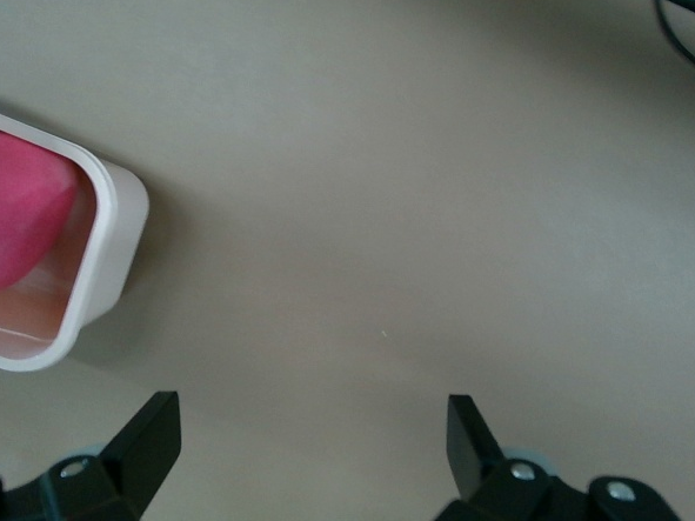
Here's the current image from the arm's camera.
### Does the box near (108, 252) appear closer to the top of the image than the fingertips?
yes

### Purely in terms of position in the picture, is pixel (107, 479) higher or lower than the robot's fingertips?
lower

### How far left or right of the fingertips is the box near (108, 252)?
23.2 centimeters to the left

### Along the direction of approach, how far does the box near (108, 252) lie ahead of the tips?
30.5 centimeters

